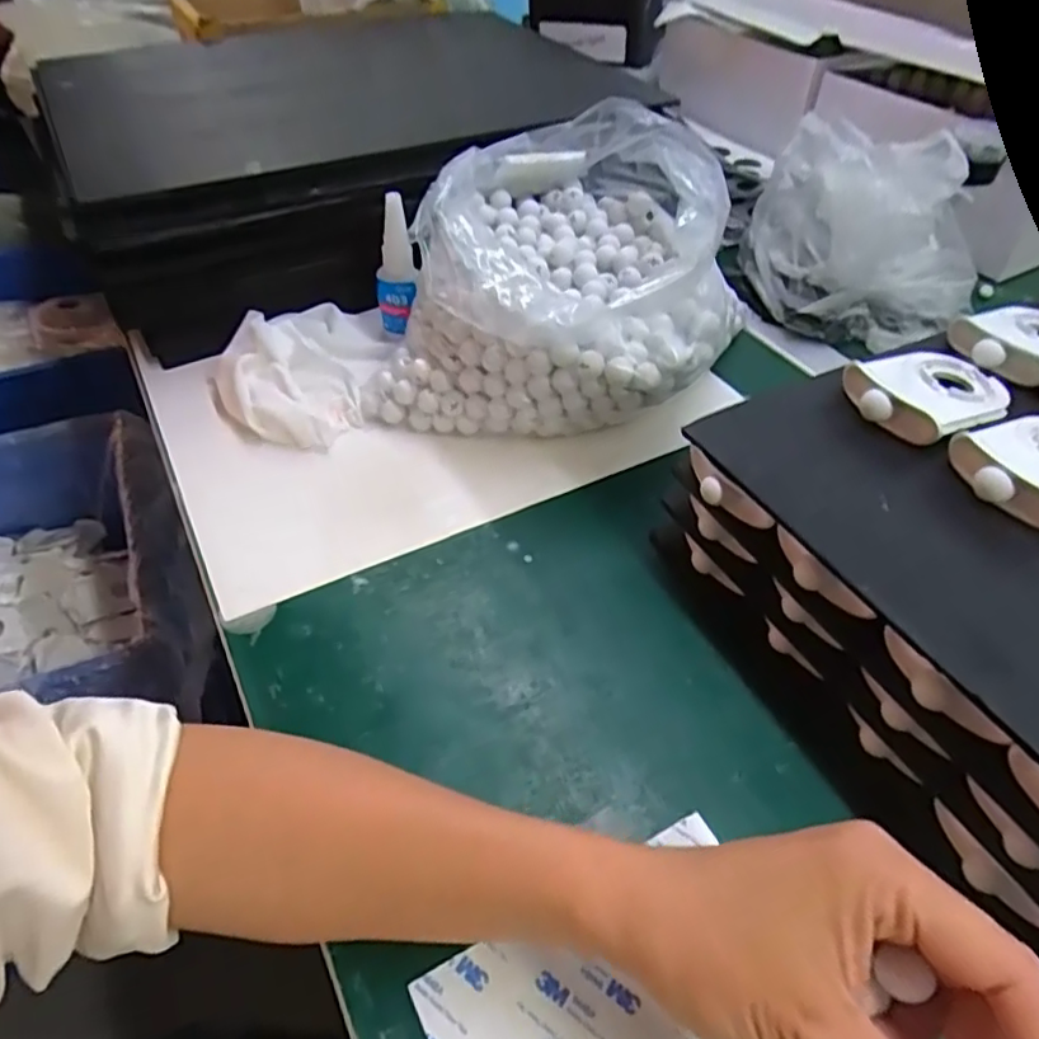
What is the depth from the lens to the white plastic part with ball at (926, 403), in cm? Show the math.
Edge pixels: (856, 409), (1004, 383)
Physical span across the line of sight ~ 7.7 cm
Apparent span = sqrt((1004 - 856)**2 + (409 - 383)**2) = 150 px
Focal length ~ 720 px
Distance from the camera = focal length * physical span / apparent span = 720 * 7.7 / 150 = 37.0 cm
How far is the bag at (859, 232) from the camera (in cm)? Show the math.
Edge pixels: (845, 121), (845, 341)
Physical span across the line of sight ~ 17.2 cm
Apparent span = 341 - 121 = 220 px
Distance from the camera = focal length * physical span / apparent span = 720 * 17.2 / 220 = 56.3 cm
